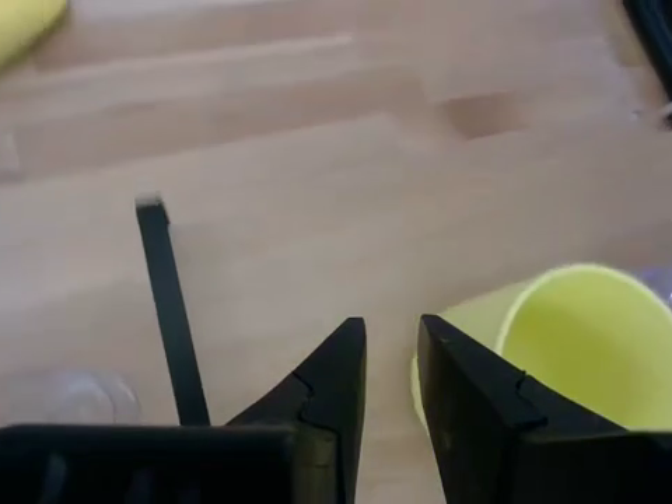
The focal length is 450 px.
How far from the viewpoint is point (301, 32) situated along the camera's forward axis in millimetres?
443

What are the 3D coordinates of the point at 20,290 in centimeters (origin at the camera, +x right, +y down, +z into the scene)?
(-23.2, 2.8, 33.1)

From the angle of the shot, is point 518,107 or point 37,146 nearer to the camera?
point 37,146

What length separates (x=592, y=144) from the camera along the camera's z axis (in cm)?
30.1

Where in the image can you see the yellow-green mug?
(587,356)

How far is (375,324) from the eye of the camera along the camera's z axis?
0.769 feet

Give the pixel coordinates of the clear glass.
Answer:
(63, 399)

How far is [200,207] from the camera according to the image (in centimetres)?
37.7

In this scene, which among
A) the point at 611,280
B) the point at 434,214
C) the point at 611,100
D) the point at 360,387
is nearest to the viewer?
the point at 360,387

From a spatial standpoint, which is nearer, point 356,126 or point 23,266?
point 23,266

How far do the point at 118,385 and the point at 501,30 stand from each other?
52.1 centimetres

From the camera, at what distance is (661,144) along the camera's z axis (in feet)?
1.037

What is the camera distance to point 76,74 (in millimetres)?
382

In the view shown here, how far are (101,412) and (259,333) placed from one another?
0.185m

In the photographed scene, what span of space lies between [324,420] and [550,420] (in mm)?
30

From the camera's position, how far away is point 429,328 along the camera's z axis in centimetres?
9.5

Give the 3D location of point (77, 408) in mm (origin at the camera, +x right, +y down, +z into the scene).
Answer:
(-184, 111, 320)

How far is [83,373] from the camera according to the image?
0.327 m

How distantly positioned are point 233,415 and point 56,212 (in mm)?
246
